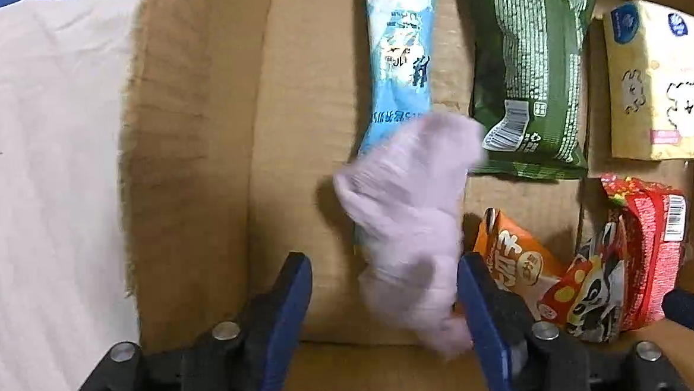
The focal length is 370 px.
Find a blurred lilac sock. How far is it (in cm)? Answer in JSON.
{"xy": [410, 230], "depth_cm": 15.1}
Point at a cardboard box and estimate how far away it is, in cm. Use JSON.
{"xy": [190, 93], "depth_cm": 11.1}
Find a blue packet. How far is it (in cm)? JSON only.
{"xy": [398, 46], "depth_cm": 16.6}
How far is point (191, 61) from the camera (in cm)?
10.8
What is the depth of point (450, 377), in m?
0.16
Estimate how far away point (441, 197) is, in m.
0.15
